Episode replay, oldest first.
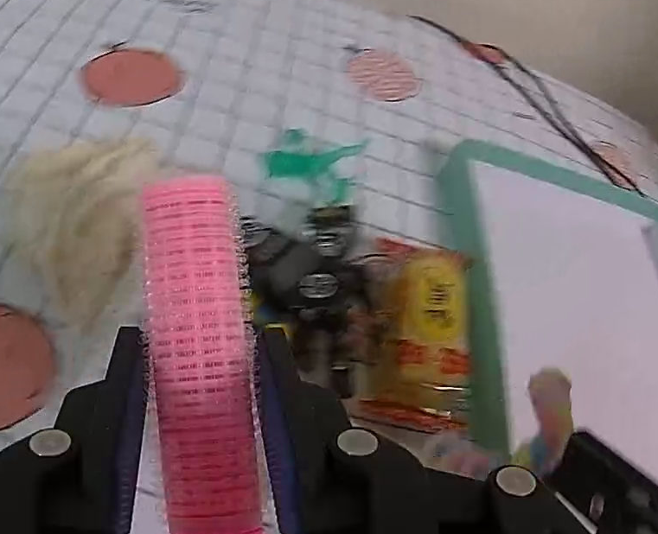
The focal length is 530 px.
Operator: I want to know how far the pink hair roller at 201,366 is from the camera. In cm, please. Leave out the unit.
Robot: 11.2
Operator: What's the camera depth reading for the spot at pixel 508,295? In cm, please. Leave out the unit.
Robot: 33.6
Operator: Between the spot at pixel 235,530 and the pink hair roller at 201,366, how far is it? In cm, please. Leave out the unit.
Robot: 3.8
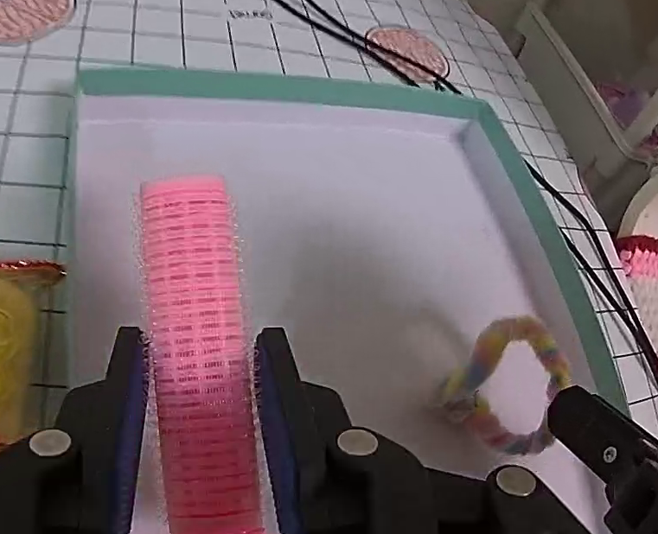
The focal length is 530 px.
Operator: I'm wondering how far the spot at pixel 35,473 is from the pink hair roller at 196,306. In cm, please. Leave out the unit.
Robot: 5.6
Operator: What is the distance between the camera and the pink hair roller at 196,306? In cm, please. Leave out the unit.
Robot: 11.5
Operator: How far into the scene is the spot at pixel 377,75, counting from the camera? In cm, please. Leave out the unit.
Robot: 38.5
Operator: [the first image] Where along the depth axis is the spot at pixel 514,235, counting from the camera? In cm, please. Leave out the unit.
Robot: 36.7
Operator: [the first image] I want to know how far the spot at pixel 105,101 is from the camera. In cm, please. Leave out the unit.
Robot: 29.5
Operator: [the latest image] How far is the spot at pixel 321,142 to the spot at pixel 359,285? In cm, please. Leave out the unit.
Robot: 9.3
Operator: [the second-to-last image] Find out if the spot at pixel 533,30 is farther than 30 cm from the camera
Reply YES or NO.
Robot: YES.
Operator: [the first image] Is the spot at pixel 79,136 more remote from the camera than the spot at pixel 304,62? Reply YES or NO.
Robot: NO.
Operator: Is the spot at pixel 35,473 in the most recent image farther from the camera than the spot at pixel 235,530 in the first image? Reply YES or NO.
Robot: NO.
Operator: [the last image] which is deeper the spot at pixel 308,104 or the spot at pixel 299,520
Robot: spot at pixel 308,104
